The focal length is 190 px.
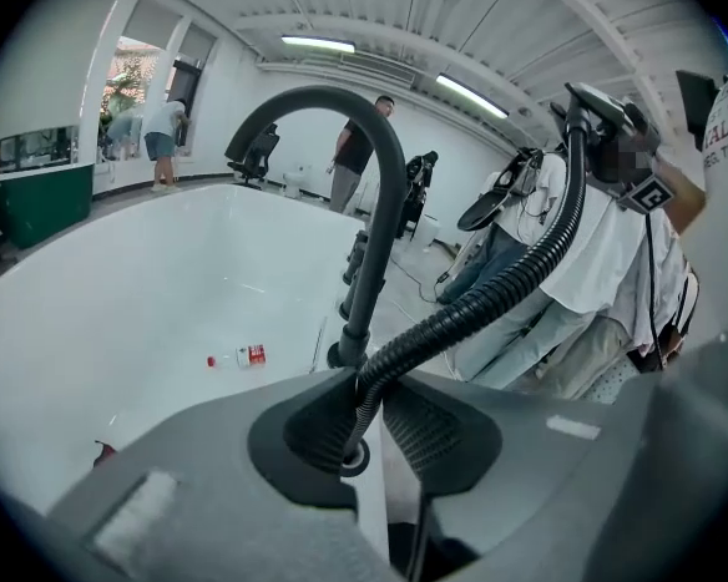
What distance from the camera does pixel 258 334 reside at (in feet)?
2.231

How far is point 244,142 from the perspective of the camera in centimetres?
14.4

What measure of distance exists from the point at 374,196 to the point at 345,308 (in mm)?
3861

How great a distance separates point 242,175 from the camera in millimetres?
2306

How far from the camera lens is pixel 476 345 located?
0.924m

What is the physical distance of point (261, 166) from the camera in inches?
89.46

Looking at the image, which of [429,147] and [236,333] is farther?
[429,147]

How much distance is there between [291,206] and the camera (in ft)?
2.658

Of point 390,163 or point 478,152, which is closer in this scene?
point 390,163

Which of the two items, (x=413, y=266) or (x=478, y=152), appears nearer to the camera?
(x=413, y=266)

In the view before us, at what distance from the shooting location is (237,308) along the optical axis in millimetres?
732

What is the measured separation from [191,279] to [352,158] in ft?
5.848

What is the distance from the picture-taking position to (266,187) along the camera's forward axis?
3198 mm

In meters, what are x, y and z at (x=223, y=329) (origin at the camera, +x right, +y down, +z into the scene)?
(-0.542, 0.157, 0.627)

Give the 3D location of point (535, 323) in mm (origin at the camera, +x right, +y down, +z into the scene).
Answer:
(872, 181, 759)

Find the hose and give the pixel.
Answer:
(488, 293)

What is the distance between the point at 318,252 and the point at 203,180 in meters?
3.565

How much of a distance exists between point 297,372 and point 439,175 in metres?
4.130
